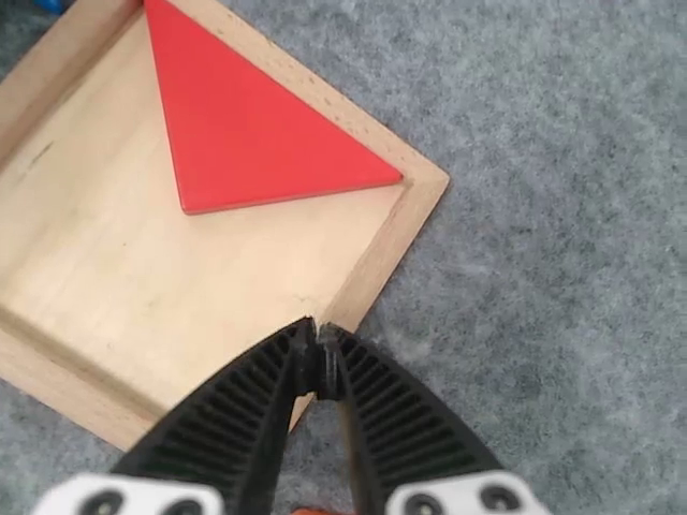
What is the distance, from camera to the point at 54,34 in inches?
5.45

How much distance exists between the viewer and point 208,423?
0.09 m

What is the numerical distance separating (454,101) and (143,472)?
14.9 centimetres

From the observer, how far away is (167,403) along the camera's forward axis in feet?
0.47

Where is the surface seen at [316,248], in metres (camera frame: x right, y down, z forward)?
(-0.012, -0.003, 0.156)

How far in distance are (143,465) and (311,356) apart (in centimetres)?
4.7

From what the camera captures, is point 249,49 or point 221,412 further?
point 249,49

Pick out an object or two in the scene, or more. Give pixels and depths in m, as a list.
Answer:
- square wooden tray [421,205]: 0.158 m

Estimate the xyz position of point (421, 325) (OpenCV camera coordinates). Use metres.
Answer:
(0.023, 0.023, 0.162)

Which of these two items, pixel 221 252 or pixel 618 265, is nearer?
pixel 221 252

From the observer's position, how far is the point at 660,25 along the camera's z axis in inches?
7.76

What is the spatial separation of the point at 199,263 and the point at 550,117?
13.6 cm

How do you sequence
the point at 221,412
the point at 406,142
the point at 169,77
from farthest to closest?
1. the point at 406,142
2. the point at 169,77
3. the point at 221,412

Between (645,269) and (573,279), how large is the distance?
0.03 meters

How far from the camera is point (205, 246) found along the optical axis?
148 mm

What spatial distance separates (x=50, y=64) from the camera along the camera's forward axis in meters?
0.14

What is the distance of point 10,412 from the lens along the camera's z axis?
0.13 meters

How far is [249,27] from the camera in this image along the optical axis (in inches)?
5.98
